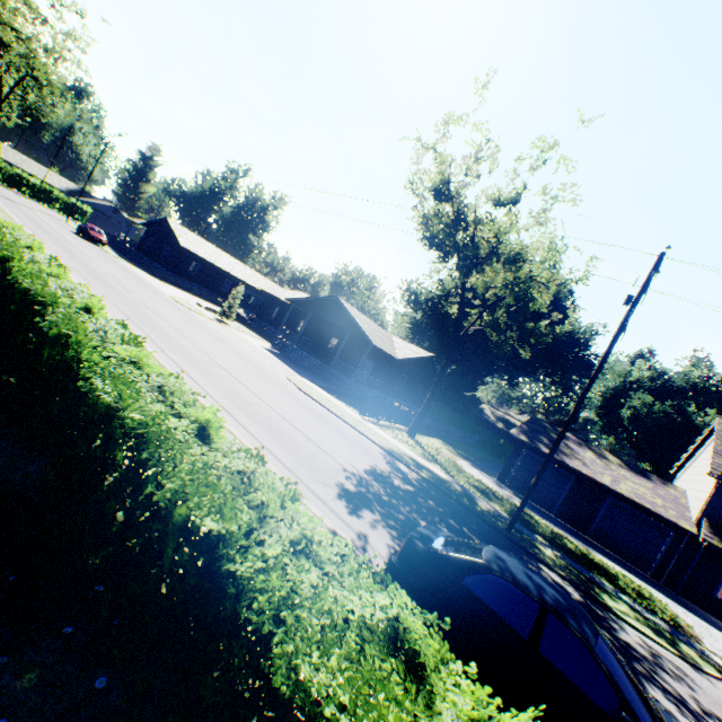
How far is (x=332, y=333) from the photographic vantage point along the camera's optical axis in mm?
37375

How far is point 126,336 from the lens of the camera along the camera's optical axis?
6.15 meters

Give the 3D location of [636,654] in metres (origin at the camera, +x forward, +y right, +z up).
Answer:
(9.27, 7.08, -7.54)

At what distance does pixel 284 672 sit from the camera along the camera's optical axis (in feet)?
7.16

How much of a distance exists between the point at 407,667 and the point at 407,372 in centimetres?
3283

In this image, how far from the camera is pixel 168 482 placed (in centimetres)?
333

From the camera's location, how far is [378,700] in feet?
6.86

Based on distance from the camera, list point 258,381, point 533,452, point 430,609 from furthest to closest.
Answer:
point 533,452 > point 258,381 > point 430,609

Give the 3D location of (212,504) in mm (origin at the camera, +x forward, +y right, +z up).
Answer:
(3146, -1293, -1254)

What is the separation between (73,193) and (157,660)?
92547 mm

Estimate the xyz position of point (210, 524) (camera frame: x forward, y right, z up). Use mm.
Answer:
(2896, -1208, -1308)

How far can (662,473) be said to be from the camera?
53500 millimetres

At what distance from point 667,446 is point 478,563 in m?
56.2

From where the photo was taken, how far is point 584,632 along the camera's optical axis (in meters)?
4.82

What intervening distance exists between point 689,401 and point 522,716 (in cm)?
7028

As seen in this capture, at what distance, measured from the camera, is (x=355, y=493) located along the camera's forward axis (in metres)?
9.84

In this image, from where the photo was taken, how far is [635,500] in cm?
2116

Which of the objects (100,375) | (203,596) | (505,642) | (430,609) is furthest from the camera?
(430,609)

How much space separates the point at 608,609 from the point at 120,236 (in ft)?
273

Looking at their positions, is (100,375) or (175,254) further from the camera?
(175,254)

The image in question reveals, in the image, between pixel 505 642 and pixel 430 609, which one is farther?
pixel 430 609

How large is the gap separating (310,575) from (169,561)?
4.05 ft
